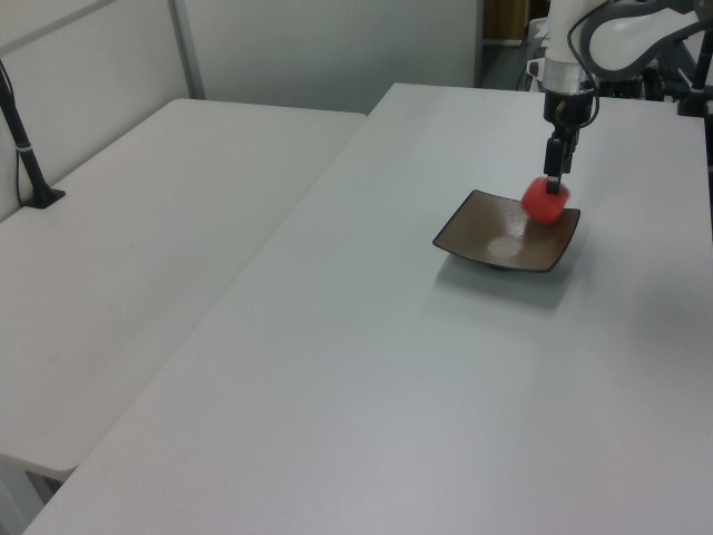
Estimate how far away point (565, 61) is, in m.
1.033
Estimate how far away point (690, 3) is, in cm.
84.8
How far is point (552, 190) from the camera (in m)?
1.141
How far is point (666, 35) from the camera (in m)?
0.875
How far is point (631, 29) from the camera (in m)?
0.885
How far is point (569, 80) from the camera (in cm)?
104.4
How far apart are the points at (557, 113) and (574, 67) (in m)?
0.079
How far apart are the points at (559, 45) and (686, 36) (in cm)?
20.1
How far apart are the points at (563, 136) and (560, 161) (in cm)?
4.4
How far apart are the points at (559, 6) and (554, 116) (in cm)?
17.0
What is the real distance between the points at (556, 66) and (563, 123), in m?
0.093
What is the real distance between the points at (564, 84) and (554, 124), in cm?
7.1
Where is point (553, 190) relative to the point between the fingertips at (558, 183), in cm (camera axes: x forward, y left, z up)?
-4.4, 2.2, -1.7
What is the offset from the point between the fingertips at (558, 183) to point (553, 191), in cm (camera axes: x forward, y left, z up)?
-4.5, 2.3, -1.9
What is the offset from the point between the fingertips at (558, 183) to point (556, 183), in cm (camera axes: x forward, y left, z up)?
-5.5, 2.0, -0.7
